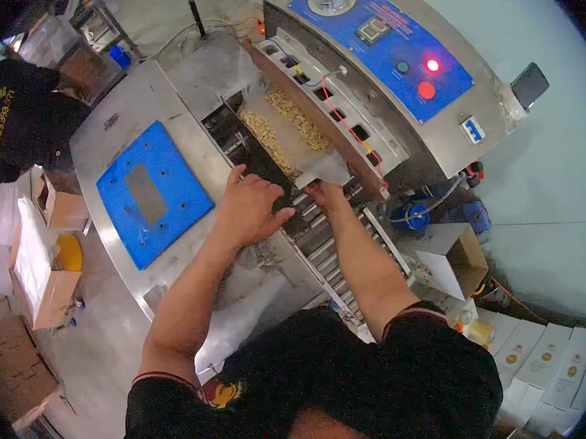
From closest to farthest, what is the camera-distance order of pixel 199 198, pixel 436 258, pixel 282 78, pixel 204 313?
1. pixel 204 313
2. pixel 199 198
3. pixel 282 78
4. pixel 436 258

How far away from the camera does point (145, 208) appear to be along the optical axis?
15.09 inches

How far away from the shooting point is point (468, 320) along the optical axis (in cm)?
101.0

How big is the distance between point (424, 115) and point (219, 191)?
48.4 centimetres

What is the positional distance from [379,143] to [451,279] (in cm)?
89.6

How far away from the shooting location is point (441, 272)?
1025 millimetres

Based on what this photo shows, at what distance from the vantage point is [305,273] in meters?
0.413

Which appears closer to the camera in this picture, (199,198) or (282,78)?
(199,198)

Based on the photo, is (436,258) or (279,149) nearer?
(279,149)

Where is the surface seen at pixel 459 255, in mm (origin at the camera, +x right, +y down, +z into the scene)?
(875, 182, 938)

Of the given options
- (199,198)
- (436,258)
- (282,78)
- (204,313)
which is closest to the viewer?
(204,313)

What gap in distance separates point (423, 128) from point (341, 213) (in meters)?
0.293

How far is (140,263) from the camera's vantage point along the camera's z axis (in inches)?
14.95

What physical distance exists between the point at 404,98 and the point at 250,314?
0.576m

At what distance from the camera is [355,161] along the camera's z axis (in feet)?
1.858

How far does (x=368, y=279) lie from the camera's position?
1.239 ft

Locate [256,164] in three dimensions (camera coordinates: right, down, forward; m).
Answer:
(-0.191, -0.291, 1.158)

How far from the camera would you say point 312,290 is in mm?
411

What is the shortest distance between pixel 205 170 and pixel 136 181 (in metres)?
0.161

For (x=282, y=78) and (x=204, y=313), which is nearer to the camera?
(x=204, y=313)

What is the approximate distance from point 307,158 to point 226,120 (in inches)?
30.99

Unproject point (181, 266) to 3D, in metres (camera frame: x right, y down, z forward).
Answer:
(-0.223, 0.092, 0.403)

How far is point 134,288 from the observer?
39.1 centimetres
